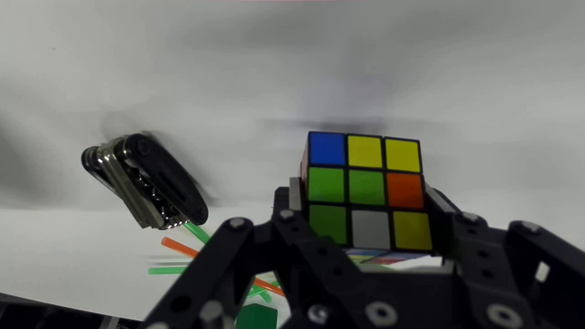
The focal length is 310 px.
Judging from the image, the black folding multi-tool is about 8.1 centimeters long.
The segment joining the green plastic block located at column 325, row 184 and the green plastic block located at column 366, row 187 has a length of 1.9 centimeters.
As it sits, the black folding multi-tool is 3.9 centimeters tall.
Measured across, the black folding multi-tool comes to 4.4 centimeters.
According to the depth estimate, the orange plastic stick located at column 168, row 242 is 28.0 centimeters from the camera.
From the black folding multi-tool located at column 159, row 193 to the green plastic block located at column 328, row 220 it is 13.1 centimeters.
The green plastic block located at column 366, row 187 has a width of 1.7 centimeters.
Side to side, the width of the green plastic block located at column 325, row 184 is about 1.7 centimeters.
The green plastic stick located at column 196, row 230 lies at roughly 30.0 centimeters from the camera.
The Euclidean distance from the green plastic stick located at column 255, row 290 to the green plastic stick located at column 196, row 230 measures 16.5 centimeters.
